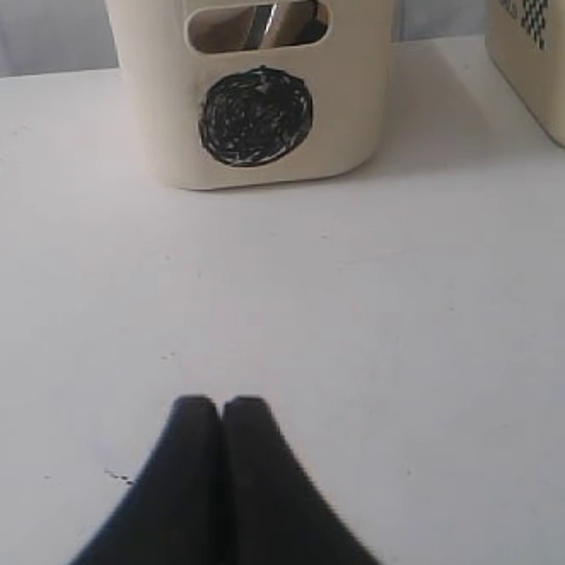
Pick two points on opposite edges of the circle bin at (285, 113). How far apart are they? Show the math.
True size ~ 17.6 cm
Opposite edges: (115, 41), (393, 11)
Size in the image = sqrt((393 - 115)**2 + (41 - 11)**2) = 280 px
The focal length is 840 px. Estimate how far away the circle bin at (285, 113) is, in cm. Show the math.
Distance from the camera = focal length * true size / size in the image = 840 * 17.6 / 280 = 52.8 cm
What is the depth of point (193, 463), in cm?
9.8
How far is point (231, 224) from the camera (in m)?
0.535
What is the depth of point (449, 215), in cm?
52.3
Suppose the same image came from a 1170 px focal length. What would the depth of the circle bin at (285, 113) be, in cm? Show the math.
Distance from the camera = focal length * true size / size in the image = 1170 * 17.6 / 280 = 73.5 cm
